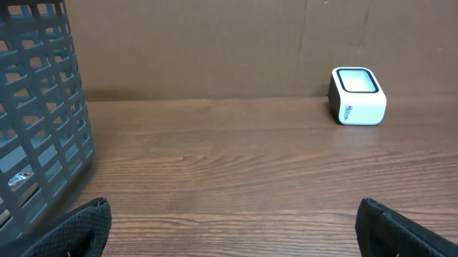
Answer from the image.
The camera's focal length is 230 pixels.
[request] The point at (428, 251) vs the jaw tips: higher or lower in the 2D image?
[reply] Lower
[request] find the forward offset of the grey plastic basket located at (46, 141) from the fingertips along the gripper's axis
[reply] Approximately 16.4 cm
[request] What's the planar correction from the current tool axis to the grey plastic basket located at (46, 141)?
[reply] Left 21.4 cm, down 5.9 cm
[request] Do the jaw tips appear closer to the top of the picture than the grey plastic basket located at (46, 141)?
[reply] No
